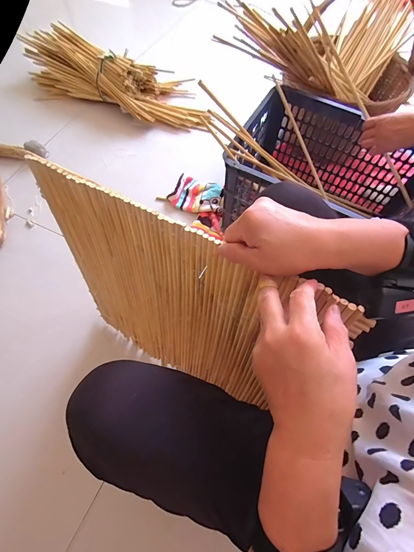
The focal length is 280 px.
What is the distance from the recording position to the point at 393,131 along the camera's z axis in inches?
23.12

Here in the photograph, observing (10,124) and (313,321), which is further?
(10,124)

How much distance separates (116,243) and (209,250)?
0.581 feet

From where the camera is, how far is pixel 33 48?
3.633 ft

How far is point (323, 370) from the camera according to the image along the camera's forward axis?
19.8 cm

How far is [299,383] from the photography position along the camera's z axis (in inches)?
7.80

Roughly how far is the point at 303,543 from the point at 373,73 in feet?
3.823

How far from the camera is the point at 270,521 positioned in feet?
0.640

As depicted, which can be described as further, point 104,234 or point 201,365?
point 201,365

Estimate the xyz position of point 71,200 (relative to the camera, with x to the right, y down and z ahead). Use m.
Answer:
(-0.197, -0.109, 0.414)

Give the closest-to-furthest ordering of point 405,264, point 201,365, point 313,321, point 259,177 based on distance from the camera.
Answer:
point 313,321, point 405,264, point 201,365, point 259,177

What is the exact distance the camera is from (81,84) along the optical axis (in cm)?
107.6

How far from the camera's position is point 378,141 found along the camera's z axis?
0.605 m

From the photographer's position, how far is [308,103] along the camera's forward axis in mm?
735

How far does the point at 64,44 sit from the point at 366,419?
1.433 metres

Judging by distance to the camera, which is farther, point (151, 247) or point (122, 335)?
point (122, 335)

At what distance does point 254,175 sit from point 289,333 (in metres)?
0.494

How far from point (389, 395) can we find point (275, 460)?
0.143 m

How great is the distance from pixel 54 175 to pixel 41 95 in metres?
1.054

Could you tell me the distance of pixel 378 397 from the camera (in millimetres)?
272

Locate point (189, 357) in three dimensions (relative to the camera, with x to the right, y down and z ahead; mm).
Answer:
(-36, 170, 574)

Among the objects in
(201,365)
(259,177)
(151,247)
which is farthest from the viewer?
(259,177)

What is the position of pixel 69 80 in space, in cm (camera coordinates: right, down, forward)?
(-51.1, -72.8, 108.1)
